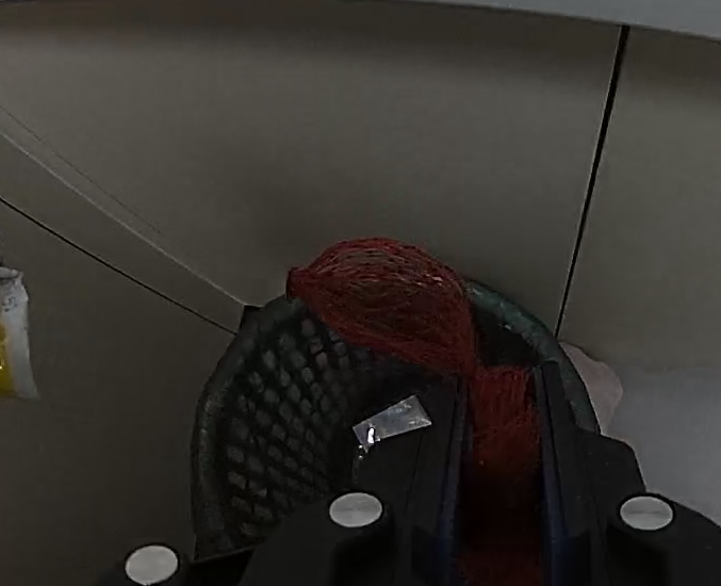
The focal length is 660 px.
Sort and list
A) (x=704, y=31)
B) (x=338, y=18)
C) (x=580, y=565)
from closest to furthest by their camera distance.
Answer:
(x=580, y=565)
(x=704, y=31)
(x=338, y=18)

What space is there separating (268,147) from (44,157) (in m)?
0.243

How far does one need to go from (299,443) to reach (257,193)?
24.1cm

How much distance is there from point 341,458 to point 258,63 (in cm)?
46.8

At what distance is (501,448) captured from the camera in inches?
4.08

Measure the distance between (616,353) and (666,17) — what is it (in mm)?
576

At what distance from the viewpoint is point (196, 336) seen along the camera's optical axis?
80.9 centimetres

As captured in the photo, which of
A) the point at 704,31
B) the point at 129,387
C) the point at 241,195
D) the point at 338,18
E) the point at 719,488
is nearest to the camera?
the point at 704,31

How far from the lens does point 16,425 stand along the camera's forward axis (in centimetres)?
52.4

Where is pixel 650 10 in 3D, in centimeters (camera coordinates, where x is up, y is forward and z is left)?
(7.3, 14.6, -7.3)

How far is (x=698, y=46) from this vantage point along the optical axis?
0.580 ft

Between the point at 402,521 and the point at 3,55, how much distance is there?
351 mm

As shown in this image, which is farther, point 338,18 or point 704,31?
point 338,18

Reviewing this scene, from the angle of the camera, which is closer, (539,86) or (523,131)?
(539,86)

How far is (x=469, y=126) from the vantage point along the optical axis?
0.276 meters

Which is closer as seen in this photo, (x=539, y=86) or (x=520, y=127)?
(x=539, y=86)

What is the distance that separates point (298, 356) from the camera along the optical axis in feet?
1.685

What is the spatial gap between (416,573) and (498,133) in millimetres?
234

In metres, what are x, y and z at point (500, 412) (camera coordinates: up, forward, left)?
(-0.020, 0.107, -0.023)

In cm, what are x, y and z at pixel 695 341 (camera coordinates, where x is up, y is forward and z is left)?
(-5.0, 55.2, -30.7)

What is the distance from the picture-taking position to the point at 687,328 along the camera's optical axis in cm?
51.4

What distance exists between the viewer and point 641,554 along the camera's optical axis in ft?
0.225

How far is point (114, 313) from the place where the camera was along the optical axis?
64.1cm
